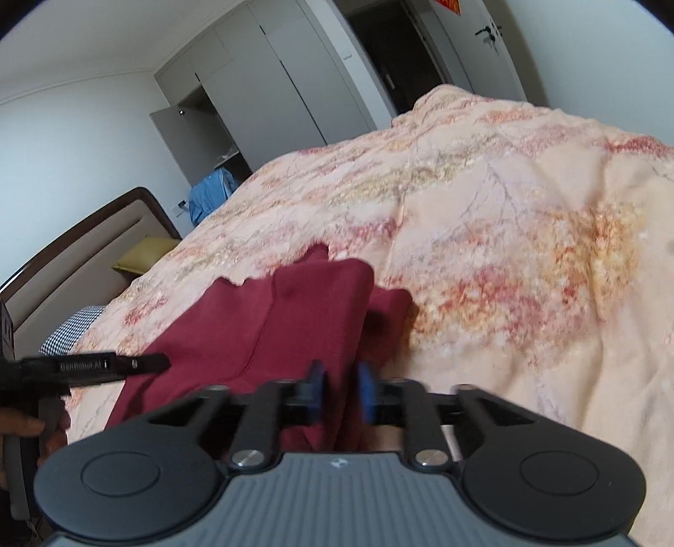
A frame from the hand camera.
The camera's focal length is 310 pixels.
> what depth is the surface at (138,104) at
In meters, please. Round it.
2.2 m
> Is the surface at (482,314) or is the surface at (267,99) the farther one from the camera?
the surface at (267,99)
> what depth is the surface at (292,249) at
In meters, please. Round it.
0.5 m
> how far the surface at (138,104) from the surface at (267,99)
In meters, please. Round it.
1.3 m
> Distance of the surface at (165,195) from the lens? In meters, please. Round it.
2.4 m
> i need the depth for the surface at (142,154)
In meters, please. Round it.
2.2 m
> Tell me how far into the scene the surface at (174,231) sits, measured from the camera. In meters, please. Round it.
2.2 m
